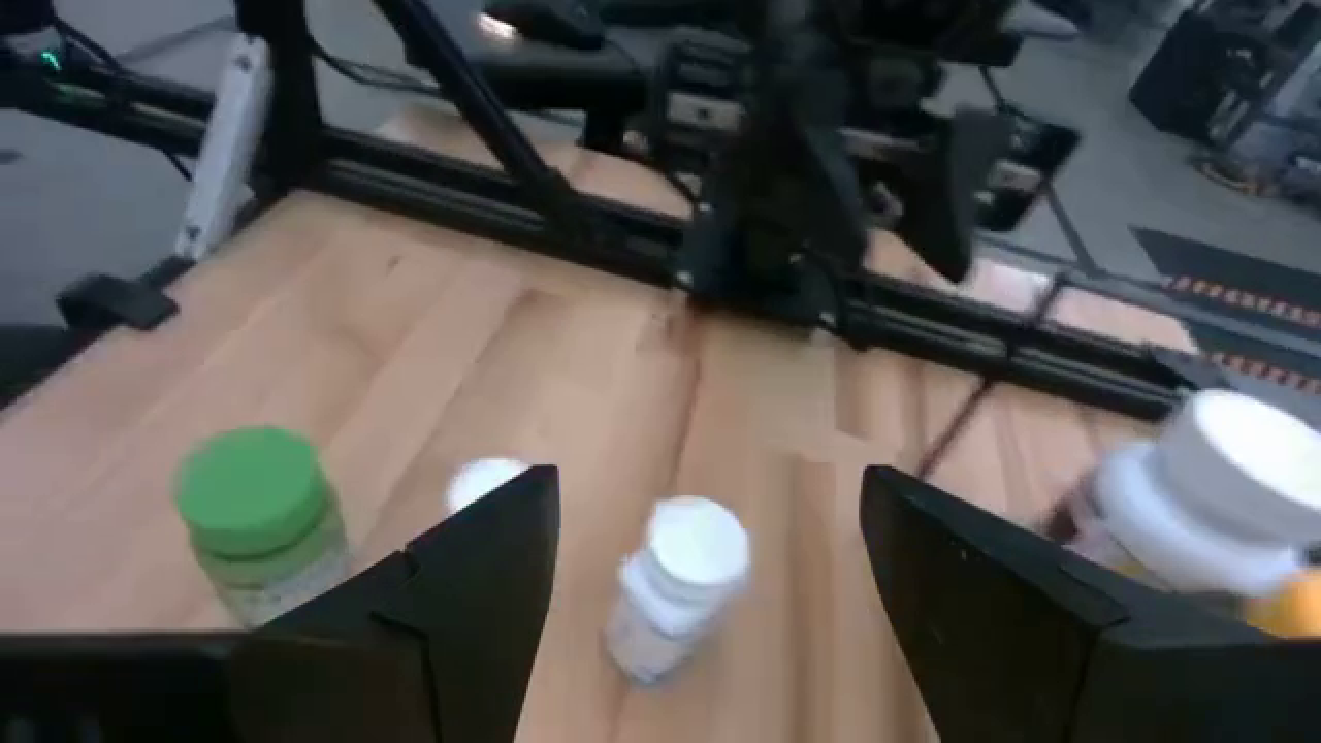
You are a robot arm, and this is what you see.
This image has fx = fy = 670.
Q1. Suppose a pointer is wrongly resting on the white cap at (x=1235, y=446) instead of the green cap at (x=254, y=498). To fix it, should it slide left or right in the picture?
A1. left

Q2. From the camera's view, to catch the white cap at (x=1235, y=446) before it topples sideways into the small white bottle at (x=686, y=574), put the support on its left or right side?
A2. left

Q3. Approaching the green cap at (x=254, y=498) to sweep it apart from the small white bottle at (x=686, y=574): come at it from the left or right, in camera terms?
A3. right

